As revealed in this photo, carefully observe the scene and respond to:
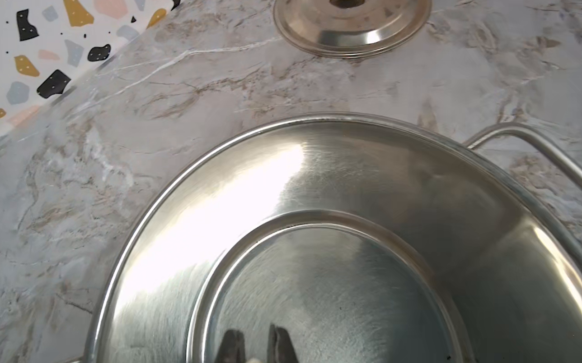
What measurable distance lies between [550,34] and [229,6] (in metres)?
0.51

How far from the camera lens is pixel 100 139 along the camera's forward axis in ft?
1.42

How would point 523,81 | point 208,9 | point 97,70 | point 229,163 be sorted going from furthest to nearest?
point 208,9 > point 97,70 > point 523,81 > point 229,163

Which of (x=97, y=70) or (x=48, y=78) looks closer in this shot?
(x=48, y=78)

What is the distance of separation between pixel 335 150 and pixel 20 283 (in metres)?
0.40

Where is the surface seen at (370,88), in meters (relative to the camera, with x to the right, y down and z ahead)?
(0.111, -0.125, 0.449)

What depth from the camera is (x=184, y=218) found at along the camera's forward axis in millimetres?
223

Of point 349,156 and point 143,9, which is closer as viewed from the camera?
point 349,156

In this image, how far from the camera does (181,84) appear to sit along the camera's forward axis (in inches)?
18.75

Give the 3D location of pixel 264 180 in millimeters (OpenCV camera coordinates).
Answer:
(-23, -1, 253)

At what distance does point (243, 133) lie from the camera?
21.1cm

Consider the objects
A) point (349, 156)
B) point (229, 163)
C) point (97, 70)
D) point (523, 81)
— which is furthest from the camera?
point (97, 70)

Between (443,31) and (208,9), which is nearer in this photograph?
(443,31)

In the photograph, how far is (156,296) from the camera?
22.0 cm

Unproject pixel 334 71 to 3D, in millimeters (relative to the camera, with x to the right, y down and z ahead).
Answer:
(63, -158, 469)

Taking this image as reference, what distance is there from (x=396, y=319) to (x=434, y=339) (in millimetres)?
34

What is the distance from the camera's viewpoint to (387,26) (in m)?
0.49

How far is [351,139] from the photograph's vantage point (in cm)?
22.7

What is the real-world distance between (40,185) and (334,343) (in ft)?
1.43

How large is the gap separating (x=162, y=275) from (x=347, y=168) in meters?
0.17

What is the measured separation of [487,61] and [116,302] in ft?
1.73

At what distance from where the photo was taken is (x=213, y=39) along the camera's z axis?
1.720 feet

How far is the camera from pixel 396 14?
1.656 feet
